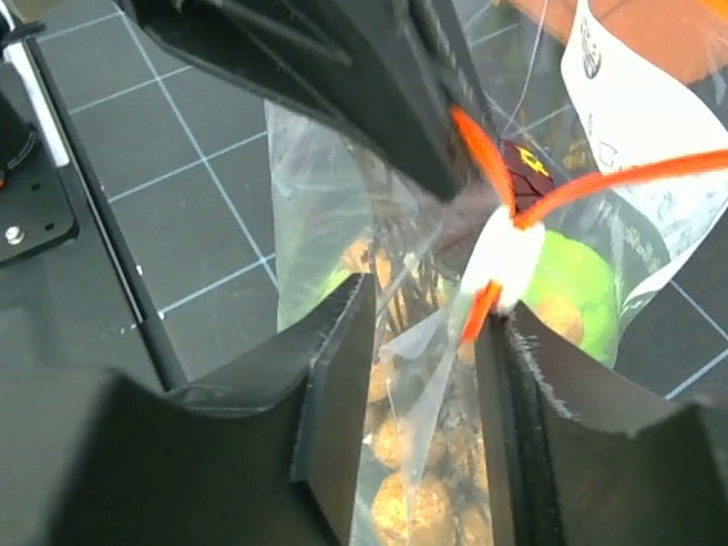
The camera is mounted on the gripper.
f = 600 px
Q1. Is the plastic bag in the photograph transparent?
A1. Yes, it is transparent.

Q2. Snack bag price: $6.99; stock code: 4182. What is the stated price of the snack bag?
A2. $6.99

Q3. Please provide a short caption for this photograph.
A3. Robotic gripper at a tied plastic bag

Q4. left or right to line up w/ the point at (500, 259)?
A4. Right.

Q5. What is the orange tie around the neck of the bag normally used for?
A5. Keeping a bag closed

